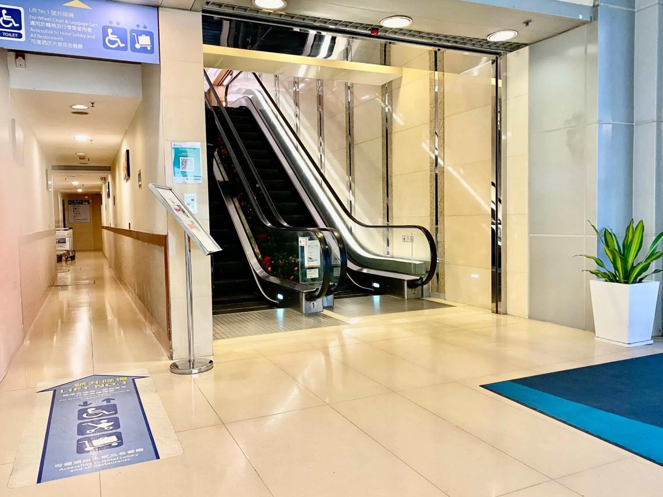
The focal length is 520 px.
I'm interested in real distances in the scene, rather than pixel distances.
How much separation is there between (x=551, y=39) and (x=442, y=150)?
6.56 feet

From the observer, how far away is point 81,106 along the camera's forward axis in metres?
5.73

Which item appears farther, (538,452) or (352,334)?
(352,334)

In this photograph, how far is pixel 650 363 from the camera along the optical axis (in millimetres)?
3878

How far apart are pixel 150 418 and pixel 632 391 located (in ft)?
9.69

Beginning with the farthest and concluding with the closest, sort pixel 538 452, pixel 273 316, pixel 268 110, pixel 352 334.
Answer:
pixel 268 110 > pixel 273 316 > pixel 352 334 > pixel 538 452

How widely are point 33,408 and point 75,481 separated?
1.13 m

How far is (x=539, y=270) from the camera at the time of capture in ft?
17.6

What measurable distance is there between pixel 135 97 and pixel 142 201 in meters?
1.20

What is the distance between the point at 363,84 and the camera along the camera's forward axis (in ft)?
28.6

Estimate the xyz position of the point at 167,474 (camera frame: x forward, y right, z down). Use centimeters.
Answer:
(231, -73, 101)

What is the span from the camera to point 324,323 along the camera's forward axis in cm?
545

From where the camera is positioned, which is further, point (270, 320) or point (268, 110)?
point (268, 110)

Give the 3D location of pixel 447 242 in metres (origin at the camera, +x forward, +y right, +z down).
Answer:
(6.83, 1.54, -0.07)

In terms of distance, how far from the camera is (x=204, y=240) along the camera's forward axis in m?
3.74

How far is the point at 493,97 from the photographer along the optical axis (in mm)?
5848

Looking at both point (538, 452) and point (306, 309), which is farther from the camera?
point (306, 309)

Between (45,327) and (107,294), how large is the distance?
8.45ft

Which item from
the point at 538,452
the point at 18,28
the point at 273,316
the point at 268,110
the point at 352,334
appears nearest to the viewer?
the point at 538,452

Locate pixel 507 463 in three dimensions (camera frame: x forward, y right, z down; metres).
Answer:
(2.35, 0.80, 0.98)

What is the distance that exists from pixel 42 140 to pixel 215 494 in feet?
23.6

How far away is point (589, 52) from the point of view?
481 cm

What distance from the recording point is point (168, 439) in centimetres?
268
